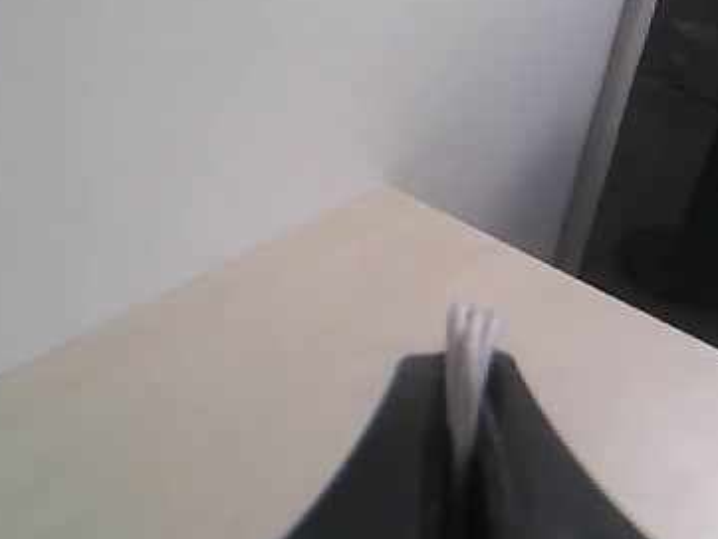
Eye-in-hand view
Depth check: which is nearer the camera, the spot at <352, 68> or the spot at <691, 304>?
The spot at <352, 68>
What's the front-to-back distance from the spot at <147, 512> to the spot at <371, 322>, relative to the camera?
7.5 inches
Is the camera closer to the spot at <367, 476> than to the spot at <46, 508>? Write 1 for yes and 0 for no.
1
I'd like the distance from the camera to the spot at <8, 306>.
27.3 inches
